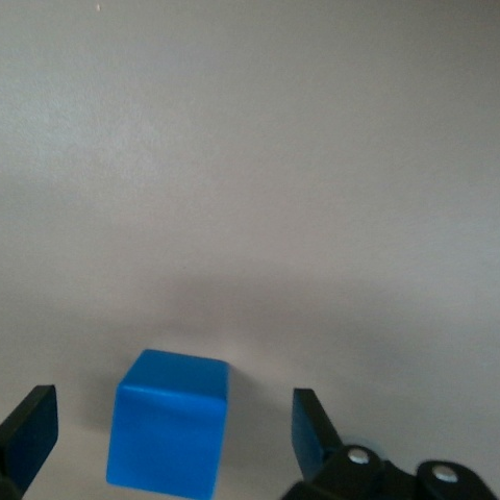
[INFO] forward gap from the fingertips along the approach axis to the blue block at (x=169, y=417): 9 millimetres
